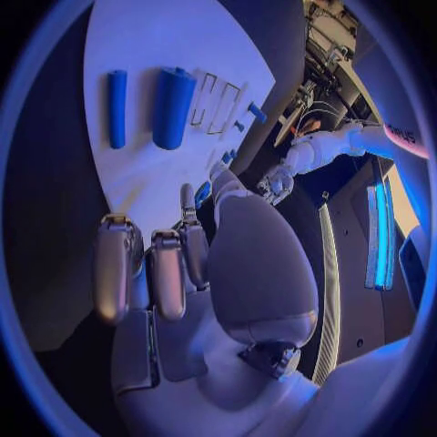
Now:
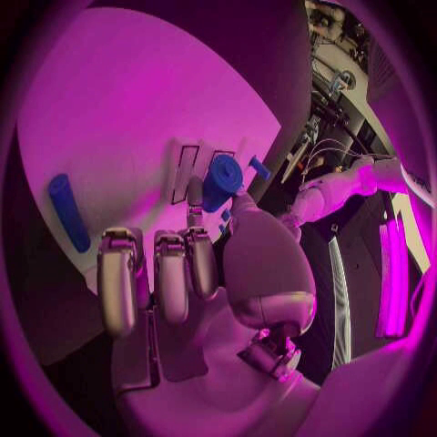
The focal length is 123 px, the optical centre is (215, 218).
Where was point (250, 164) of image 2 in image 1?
[249, 109]
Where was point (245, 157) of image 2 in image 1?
[245, 101]
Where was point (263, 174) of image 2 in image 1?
[261, 118]
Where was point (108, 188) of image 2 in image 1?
[146, 95]
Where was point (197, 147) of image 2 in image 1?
[214, 77]
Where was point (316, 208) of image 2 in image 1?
[307, 160]
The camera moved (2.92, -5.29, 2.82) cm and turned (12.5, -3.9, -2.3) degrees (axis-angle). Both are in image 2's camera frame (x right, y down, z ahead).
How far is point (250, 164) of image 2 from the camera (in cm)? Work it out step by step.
Match in image 1: (249, 109)
Lens distortion: too large to triangulate
Depth by eye: about 22.5 cm
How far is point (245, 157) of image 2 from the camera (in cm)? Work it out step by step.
Match in image 1: (245, 101)
Lens distortion: too large to triangulate
Depth by eye: about 21.2 cm
